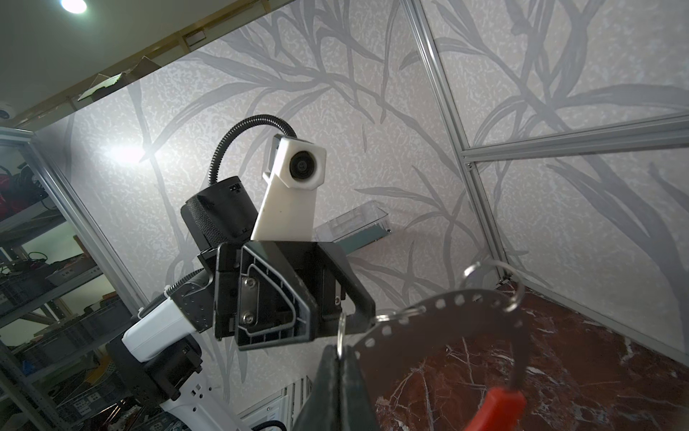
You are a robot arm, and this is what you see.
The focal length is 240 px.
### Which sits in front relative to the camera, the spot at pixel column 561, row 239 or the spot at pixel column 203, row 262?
The spot at pixel column 203, row 262.

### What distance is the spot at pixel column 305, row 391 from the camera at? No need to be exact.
Approx. 742 mm.

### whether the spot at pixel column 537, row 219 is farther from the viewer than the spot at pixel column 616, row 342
Yep.

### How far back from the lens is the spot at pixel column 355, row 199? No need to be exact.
Approx. 733 mm.

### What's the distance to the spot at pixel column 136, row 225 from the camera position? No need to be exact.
Approx. 668 mm.

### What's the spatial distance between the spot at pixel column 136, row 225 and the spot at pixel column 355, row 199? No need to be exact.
Approx. 614 mm.

